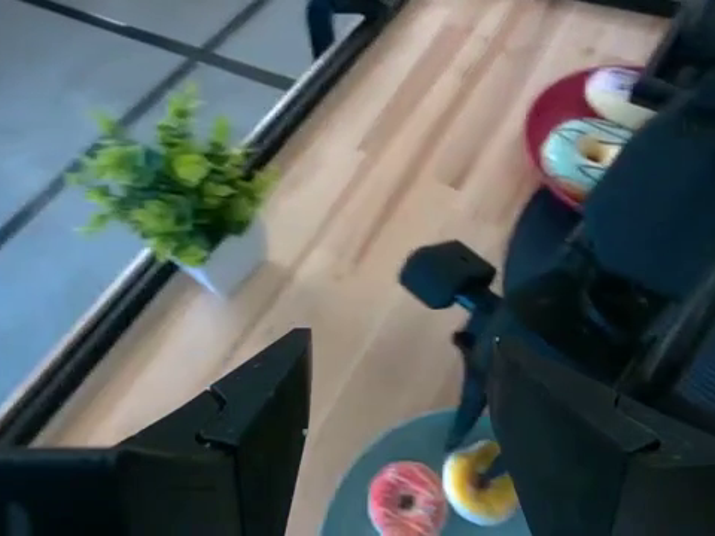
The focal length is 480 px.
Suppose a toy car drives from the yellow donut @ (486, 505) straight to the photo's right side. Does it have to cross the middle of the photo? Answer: no
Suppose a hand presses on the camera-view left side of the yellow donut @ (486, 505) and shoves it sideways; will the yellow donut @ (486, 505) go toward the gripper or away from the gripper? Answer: away from the gripper
